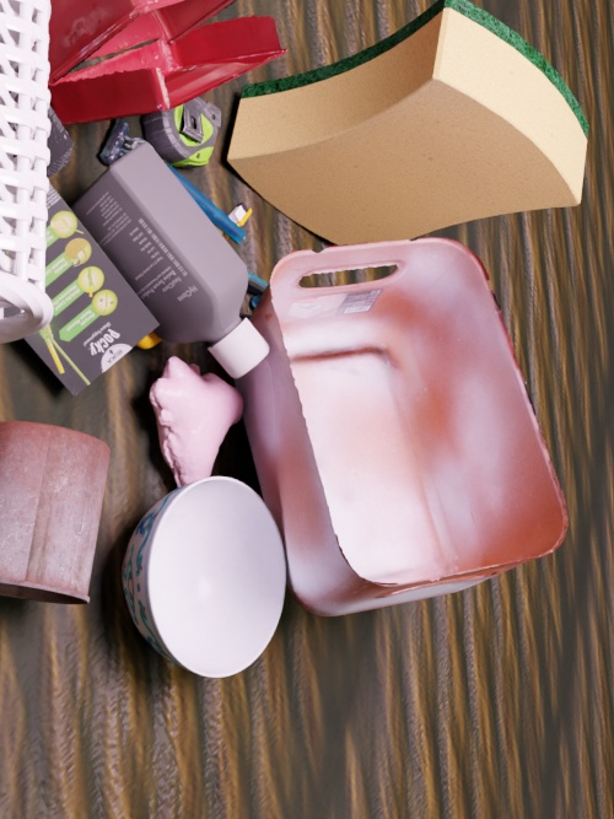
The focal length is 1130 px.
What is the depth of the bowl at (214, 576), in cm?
84.1
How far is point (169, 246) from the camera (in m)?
0.796
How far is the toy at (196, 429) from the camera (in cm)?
87.2
